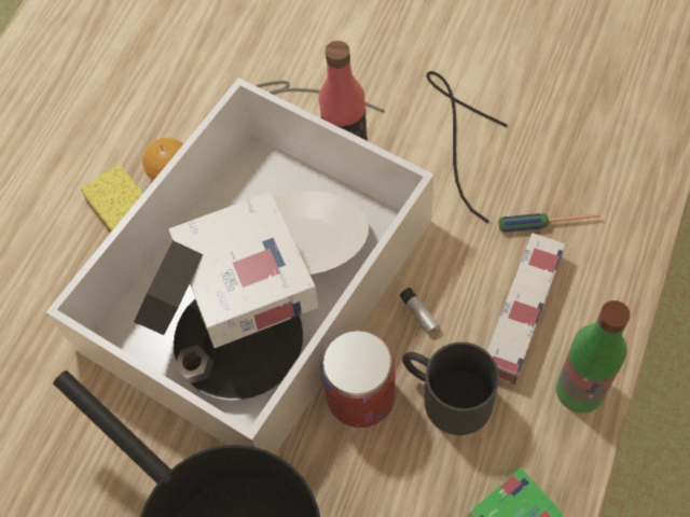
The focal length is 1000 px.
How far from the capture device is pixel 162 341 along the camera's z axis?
4.220ft

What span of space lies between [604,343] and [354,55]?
0.639 m

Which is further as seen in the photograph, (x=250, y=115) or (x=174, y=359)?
(x=250, y=115)

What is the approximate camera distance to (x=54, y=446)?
123.2 centimetres

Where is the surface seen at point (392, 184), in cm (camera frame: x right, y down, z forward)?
(6.3, -9.7, 130.7)

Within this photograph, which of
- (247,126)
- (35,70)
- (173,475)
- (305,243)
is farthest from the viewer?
(35,70)

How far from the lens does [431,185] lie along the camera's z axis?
126.2 cm

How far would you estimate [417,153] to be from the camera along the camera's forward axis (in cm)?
140.2

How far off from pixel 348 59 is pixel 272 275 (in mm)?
278

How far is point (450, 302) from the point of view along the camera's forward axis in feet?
4.245

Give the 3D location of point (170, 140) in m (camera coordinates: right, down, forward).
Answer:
(-0.239, -0.162, 1.364)

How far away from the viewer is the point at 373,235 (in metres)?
1.342

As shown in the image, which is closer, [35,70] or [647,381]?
[35,70]

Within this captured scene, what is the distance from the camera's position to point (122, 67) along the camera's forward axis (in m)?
1.500

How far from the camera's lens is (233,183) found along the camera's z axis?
4.565 ft

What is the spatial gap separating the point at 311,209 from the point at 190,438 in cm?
34.9

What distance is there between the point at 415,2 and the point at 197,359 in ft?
2.148
